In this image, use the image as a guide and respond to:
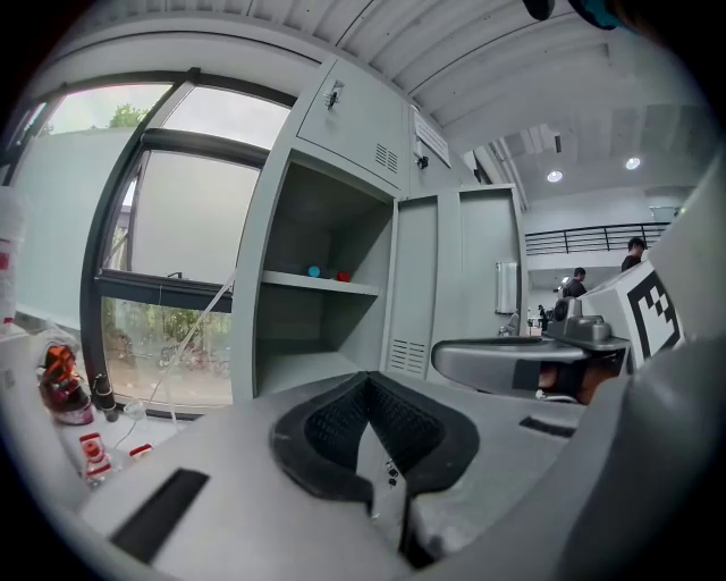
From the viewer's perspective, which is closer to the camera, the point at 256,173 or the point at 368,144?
the point at 368,144

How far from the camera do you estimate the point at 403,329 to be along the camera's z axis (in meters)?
0.343

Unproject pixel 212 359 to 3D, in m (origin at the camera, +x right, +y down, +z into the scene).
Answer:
(-0.871, 0.402, 0.750)

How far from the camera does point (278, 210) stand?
1.627 ft

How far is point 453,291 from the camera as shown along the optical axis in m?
0.288

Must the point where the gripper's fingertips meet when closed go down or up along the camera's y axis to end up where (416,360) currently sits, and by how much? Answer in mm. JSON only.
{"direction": "down", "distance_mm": 88}

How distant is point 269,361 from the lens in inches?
14.93

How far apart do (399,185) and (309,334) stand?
0.596 meters

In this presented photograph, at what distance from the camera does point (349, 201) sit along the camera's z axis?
1.360ft

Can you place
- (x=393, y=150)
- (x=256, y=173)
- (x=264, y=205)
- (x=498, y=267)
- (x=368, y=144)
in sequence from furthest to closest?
1. (x=256, y=173)
2. (x=393, y=150)
3. (x=368, y=144)
4. (x=498, y=267)
5. (x=264, y=205)

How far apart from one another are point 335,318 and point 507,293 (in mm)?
490

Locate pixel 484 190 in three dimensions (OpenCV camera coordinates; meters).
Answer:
(0.234, -0.194, 0.267)

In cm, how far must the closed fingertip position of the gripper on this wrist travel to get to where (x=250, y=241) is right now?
22.5

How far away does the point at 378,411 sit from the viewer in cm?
9.1

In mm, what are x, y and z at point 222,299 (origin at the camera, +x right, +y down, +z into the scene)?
(-682, 48, 686)

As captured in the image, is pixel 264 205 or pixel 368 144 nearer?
pixel 264 205

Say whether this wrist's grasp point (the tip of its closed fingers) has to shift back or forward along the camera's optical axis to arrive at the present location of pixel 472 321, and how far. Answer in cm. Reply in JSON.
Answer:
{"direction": "forward", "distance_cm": 16.3}

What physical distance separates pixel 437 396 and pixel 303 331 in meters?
0.641

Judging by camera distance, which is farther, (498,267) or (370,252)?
(370,252)

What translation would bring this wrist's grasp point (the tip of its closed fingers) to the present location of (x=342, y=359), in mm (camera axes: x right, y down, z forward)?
(-75, 154, 373)

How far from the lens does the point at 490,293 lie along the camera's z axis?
261mm

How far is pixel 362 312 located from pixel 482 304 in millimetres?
287

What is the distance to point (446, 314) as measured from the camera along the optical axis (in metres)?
0.290

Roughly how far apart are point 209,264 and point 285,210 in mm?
630

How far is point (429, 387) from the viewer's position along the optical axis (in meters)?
0.081

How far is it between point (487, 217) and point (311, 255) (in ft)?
1.914

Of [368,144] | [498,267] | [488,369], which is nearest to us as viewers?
[488,369]
